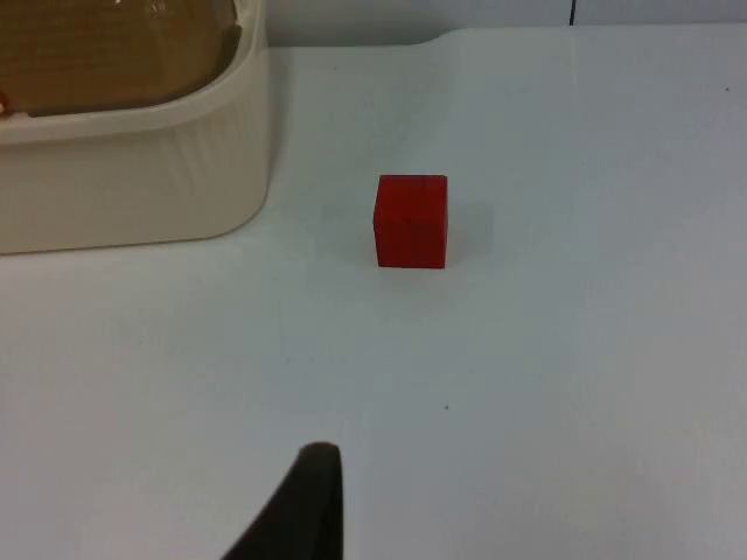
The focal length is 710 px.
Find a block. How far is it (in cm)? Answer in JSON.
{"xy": [412, 219], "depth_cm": 47.5}
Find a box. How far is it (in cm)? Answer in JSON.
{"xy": [135, 162], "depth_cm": 48.4}
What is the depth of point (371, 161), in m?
0.598
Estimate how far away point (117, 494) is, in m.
0.419
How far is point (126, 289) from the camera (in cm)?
52.6
